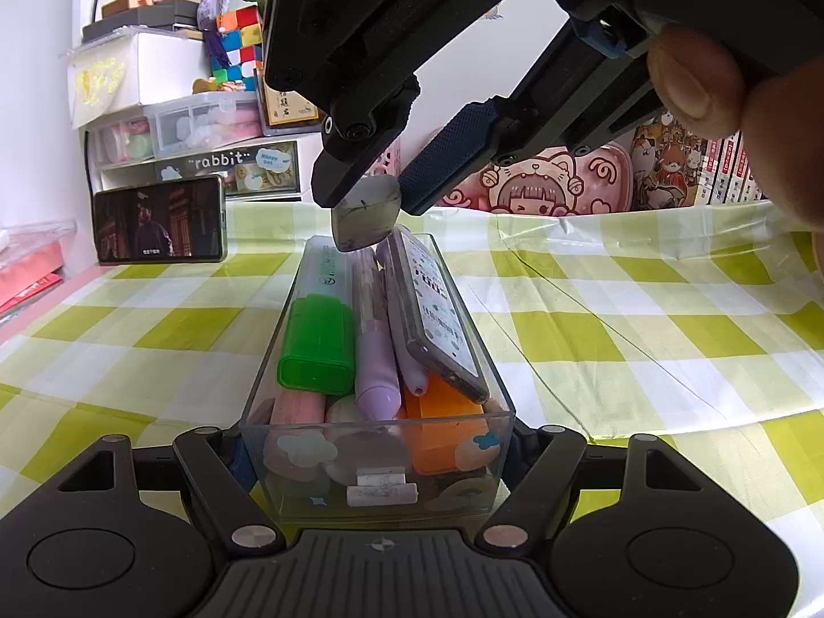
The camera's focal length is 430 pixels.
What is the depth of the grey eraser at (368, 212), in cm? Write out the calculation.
Physical size ≈ 2.5 cm
Edges: (331, 218), (400, 207)
Apparent size = sqrt((400 - 331)^2 + (218 - 207)^2) = 70 px
Depth = focal length * physical size / apparent size = 430 * 2.5 / 70 = 15.4 cm
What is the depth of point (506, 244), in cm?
34.6
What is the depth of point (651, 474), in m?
0.076
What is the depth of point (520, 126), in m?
0.113
